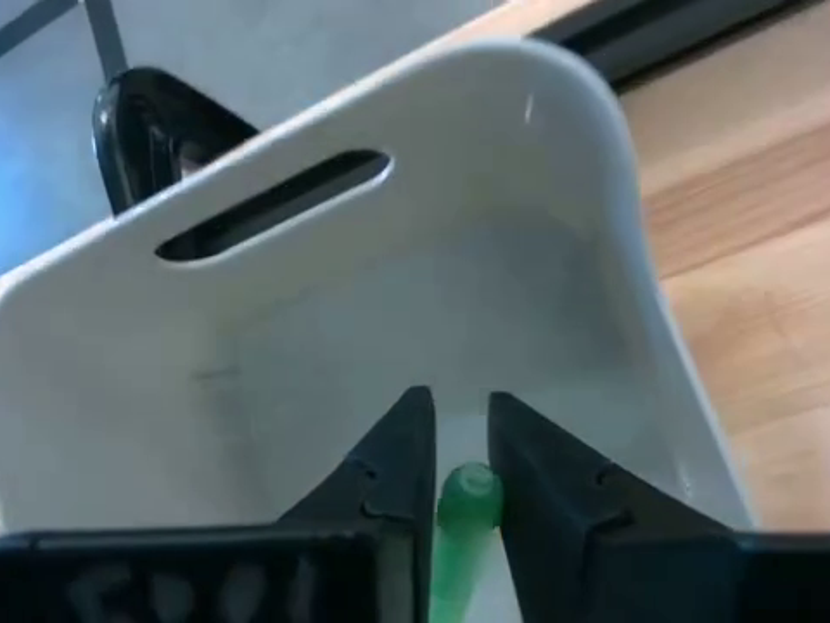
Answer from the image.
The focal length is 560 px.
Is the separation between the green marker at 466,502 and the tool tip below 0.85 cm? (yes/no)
no

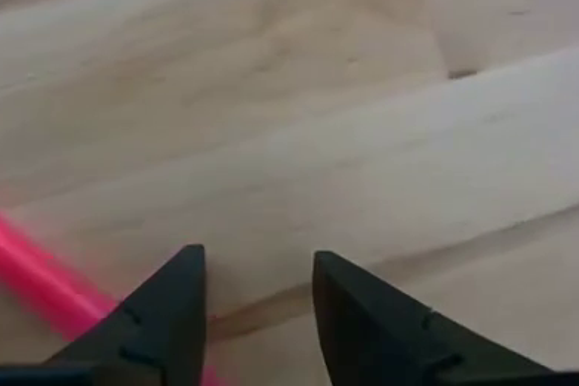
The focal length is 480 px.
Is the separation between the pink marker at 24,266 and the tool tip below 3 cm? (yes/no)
no

